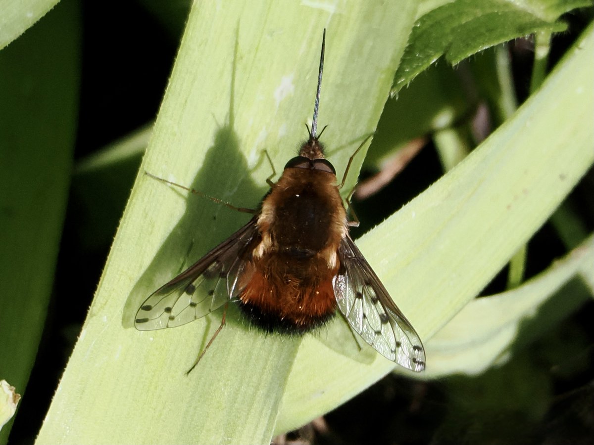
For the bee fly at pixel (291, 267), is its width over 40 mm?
No.
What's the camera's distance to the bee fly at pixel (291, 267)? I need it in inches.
2.2
